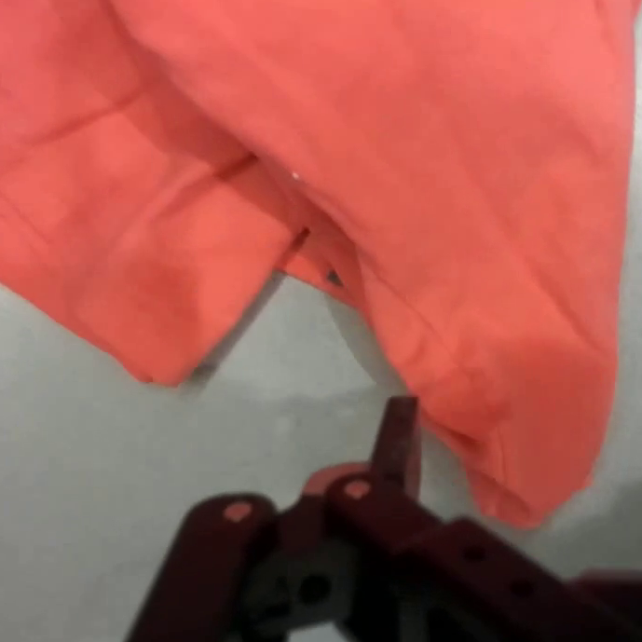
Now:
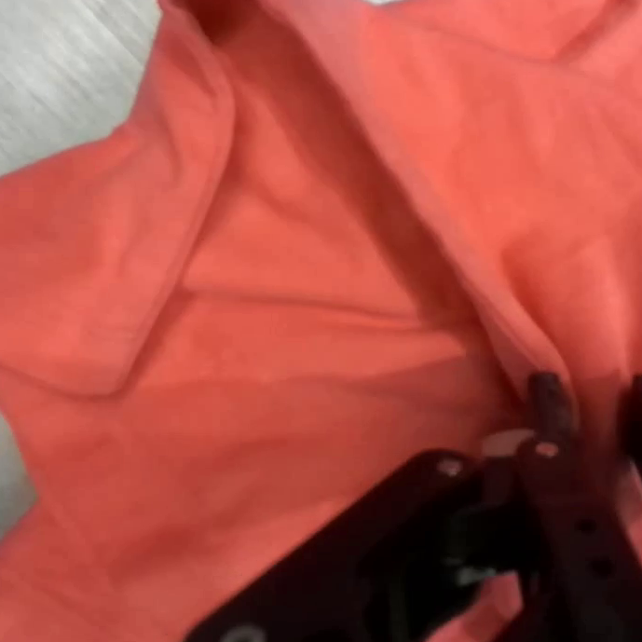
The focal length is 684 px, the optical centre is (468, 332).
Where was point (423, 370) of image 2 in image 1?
out of view
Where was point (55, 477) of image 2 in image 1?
out of view
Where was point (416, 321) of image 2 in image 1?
out of view
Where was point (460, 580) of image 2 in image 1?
on the gripper
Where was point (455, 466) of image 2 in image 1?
on the gripper
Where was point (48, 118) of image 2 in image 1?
out of view
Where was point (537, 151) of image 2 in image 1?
out of view
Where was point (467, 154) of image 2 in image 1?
out of view
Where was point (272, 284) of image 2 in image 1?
out of view
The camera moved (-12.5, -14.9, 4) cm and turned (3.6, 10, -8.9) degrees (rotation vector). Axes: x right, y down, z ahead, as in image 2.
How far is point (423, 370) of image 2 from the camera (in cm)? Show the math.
Match in image 1: out of view, so can't triangulate
Depth by eye ≈ 19.5 cm
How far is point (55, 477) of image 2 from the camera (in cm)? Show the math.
Match in image 1: out of view, so can't triangulate
Depth by eye ≈ 18.1 cm
